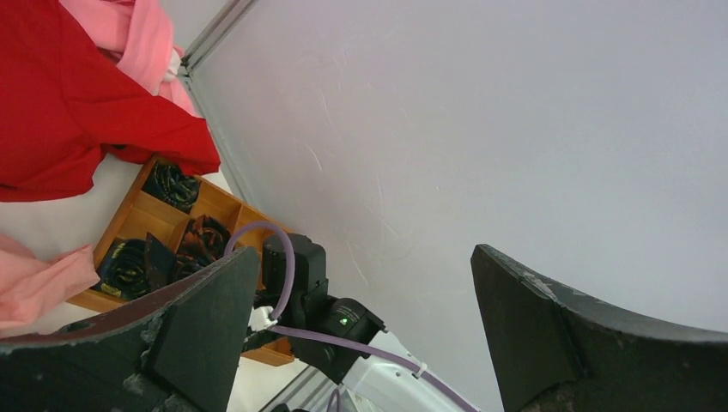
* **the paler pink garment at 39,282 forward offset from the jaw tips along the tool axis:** 0.113 m
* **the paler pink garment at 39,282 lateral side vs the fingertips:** Left
